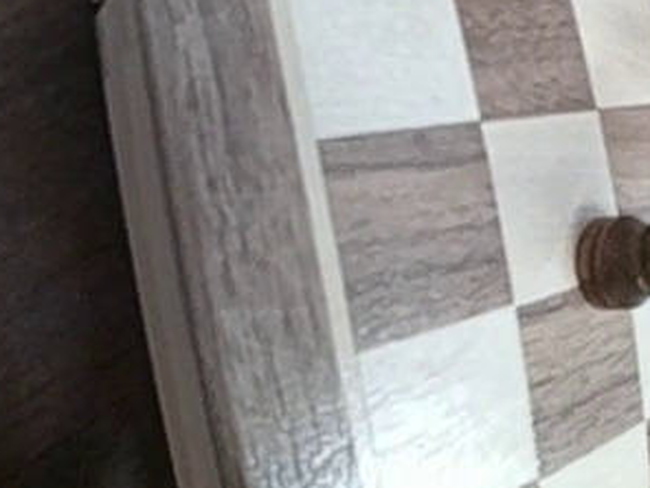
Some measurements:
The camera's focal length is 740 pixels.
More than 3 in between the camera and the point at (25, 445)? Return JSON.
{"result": true}
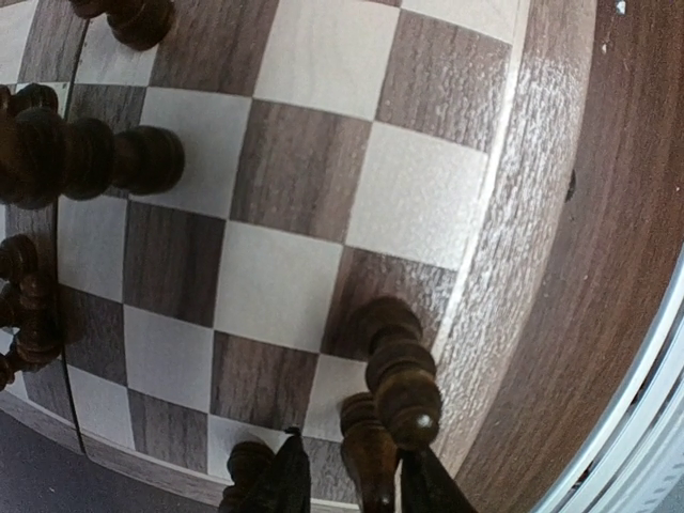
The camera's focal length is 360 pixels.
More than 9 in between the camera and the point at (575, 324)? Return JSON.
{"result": false}
